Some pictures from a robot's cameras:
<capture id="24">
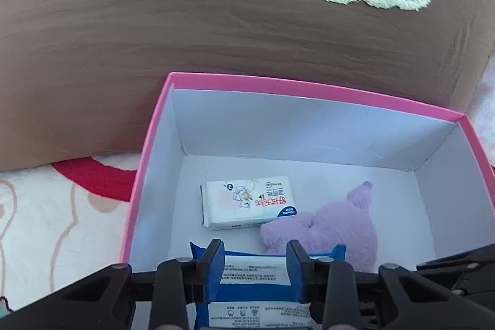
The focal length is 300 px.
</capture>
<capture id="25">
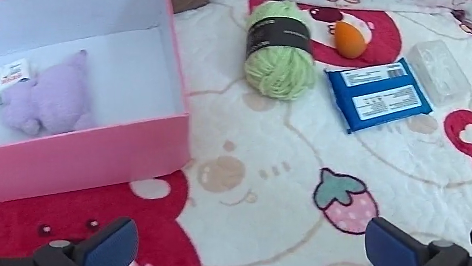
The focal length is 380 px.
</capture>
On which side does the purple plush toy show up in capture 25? left
